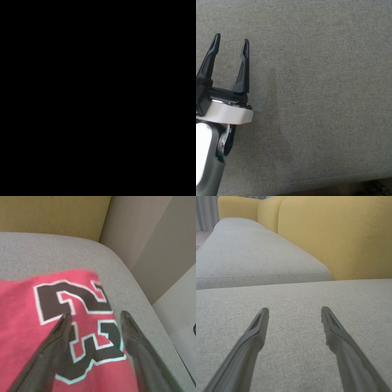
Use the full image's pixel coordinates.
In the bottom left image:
[request] Is the spot at pixel (172, 242) farther from the camera than the spot at pixel (77, 226), or is it the other way around?
[reply] spot at pixel (77, 226)
[request] Tell me the distance from the viewpoint to the spot at pixel (179, 376). Give it in centimetres. No need to be exact. Number only.
[reply] 16
[request] From where this photo was taken, how far away is the spot at pixel (70, 207)? Give it in centimetres. No need to be exact. Number only.
[reply] 32
[request] depth of the spot at pixel (88, 258)
Give it in centimetres. No need to be exact. Number only.
[reply] 27
[request] Looking at this photo, what's the depth of the spot at pixel (155, 336)? Give it in centimetres. No need to be exact. Number only.
[reply] 19
[request] Give me the depth of the spot at pixel (140, 262). Give it in centimetres. No need to be exact. Number only.
[reply] 35
[request] The spot at pixel (179, 376) and the spot at pixel (77, 226): distance? Give it in centimetres. No need to be exact. Number only.
[reply] 38
